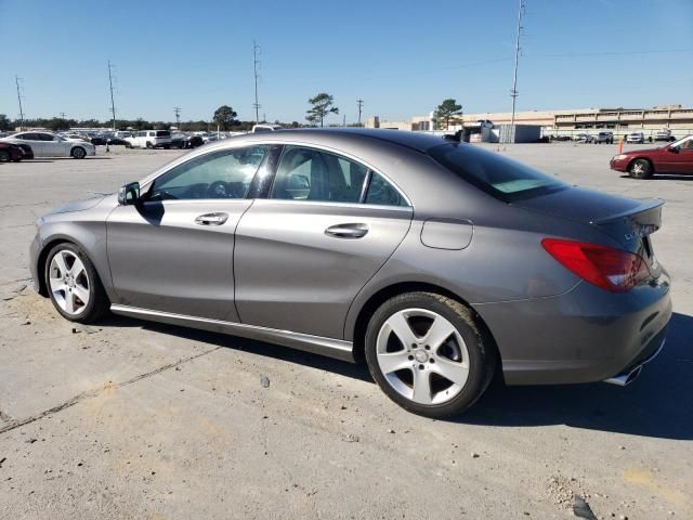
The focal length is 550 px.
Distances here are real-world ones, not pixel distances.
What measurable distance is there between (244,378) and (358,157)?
1.60 meters

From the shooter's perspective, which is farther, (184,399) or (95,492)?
(184,399)

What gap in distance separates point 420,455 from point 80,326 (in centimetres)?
307

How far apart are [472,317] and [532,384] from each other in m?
0.46

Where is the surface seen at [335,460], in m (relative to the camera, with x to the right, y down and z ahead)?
(-0.06, 0.99, 2.74)

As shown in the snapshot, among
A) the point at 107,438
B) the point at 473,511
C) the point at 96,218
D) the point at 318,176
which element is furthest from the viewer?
the point at 96,218

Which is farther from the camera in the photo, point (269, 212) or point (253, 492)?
point (269, 212)

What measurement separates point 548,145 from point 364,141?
5925 cm

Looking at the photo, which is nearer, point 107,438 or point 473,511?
point 473,511

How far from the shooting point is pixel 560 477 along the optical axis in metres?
2.61

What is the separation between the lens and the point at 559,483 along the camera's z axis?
256 centimetres

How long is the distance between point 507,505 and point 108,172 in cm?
2084

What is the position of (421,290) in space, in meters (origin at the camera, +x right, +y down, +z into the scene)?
(0.41, 0.17, 3.02)

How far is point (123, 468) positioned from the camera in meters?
2.67

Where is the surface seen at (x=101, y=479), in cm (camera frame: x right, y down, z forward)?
(-115, 102, 259)

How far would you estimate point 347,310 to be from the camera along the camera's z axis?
3.24 meters

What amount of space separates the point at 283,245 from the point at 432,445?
4.76 feet

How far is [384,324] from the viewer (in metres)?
3.12

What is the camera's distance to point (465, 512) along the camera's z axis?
93.1 inches

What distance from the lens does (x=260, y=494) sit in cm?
249

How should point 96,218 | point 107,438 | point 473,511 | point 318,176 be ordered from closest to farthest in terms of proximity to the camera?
point 473,511 → point 107,438 → point 318,176 → point 96,218

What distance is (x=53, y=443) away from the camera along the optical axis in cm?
286

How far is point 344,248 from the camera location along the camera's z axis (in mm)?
3189
